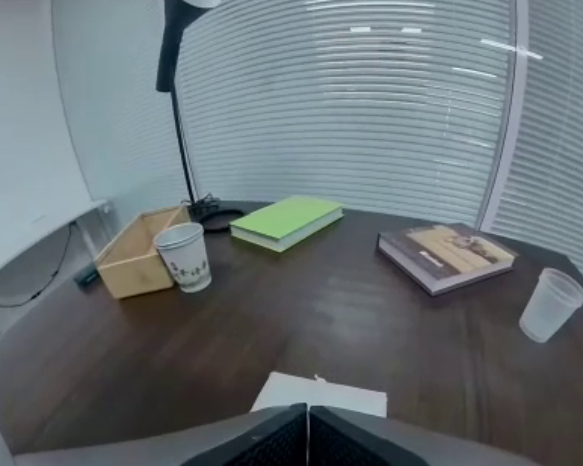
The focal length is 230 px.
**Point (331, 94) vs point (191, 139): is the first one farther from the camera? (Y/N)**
N

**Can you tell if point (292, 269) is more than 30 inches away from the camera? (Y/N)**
N

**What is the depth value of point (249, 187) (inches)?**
approx. 34 inches

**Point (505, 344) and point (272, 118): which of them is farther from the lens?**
point (272, 118)

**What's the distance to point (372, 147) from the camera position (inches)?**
approx. 25 inches

